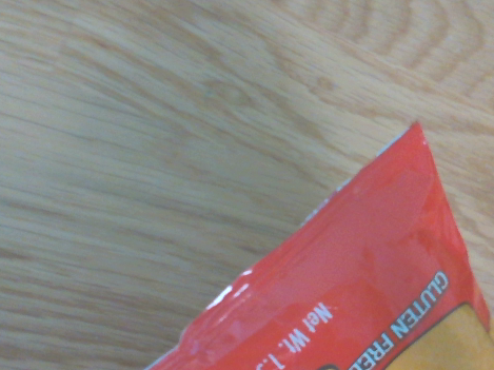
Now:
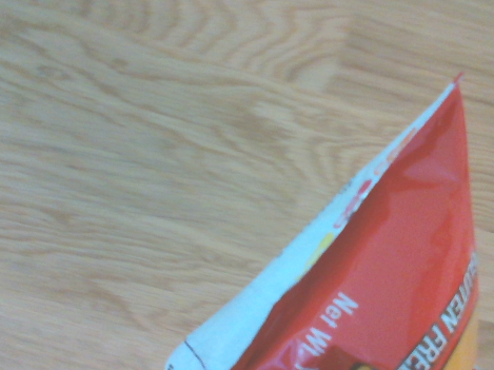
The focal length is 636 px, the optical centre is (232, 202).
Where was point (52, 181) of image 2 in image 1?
[217, 273]
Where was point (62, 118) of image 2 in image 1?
[238, 168]
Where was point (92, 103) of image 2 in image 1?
[282, 147]
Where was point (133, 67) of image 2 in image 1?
[344, 94]
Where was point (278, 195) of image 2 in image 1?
out of view
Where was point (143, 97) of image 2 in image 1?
[355, 142]
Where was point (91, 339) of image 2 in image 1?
out of view
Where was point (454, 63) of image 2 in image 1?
out of view
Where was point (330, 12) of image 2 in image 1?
out of view
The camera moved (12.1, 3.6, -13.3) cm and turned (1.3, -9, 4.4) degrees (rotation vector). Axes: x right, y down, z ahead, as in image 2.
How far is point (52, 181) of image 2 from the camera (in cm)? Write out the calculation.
Same point in image 1: (217, 273)
Lens distortion: small
Without the rotation = (217, 273) rotated by (-1.3, 9, -4.4) degrees = (324, 285)
Disparity in x = 324 - 52 = 272 px
Pixels from centre = 324 - 232 = 92 px
Depth = (focal length · move right - pixels from centre · move ahead) / disparity = (636 · 12.1 - 92 · (-13.3)) / 272 = (7695.6 - (-1223.6)) / 272 = 8919.2 / 272 = 32.8 cm
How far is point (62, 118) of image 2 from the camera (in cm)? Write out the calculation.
Same point in image 1: (238, 168)
Lens distortion: small
Without the rotation = (238, 168) rotated by (-1.3, 9, -4.4) degrees = (337, 178)
Disparity in x = 337 - 62 = 275 px
Pixels from centre = 337 - 232 = 105 px
Depth = (focal length · move right - pixels from centre · move ahead) / disparity = (636 · 12.1 - 105 · (-13.3)) / 275 = (7695.6 - (-1396.5)) / 275 = 9092.1 / 275 = 33.1 cm
